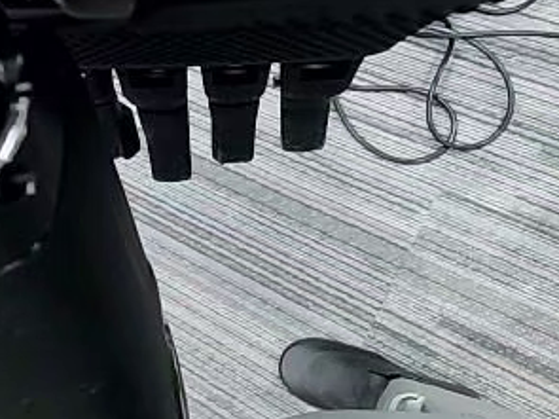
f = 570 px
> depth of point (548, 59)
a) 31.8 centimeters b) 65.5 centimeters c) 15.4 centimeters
b
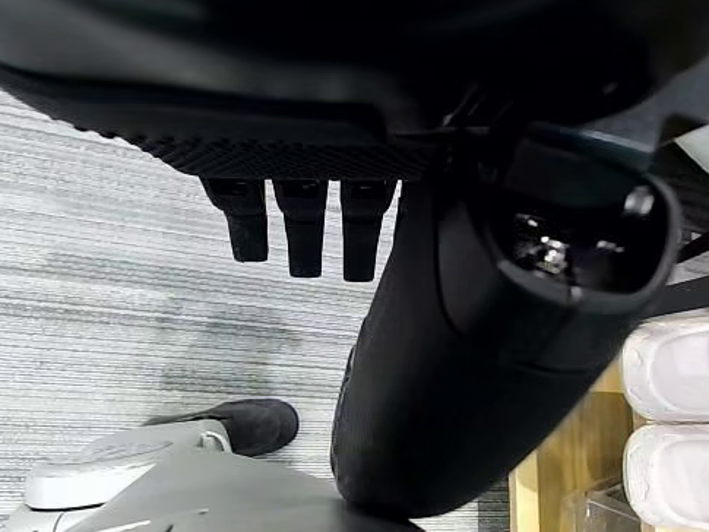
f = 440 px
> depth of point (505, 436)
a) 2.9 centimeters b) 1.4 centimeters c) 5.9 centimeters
c
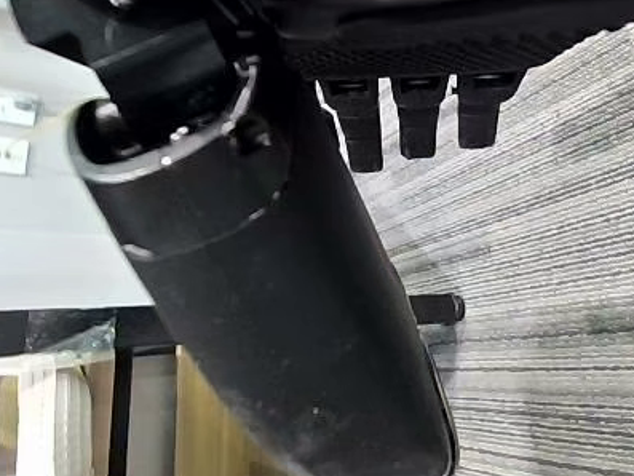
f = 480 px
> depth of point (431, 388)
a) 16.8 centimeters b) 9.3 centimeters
b
